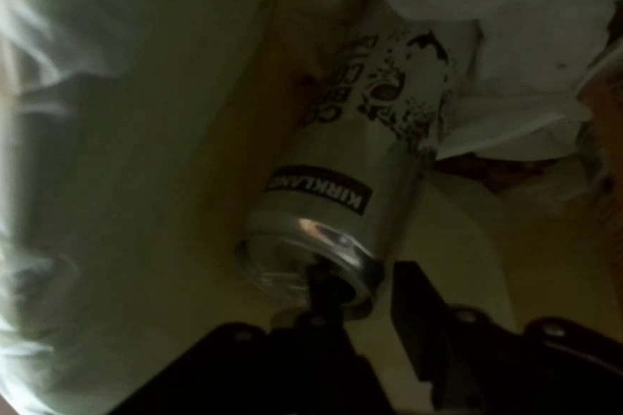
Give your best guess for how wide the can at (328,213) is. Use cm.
4.5
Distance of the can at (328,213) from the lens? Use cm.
15.6
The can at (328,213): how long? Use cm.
11.6
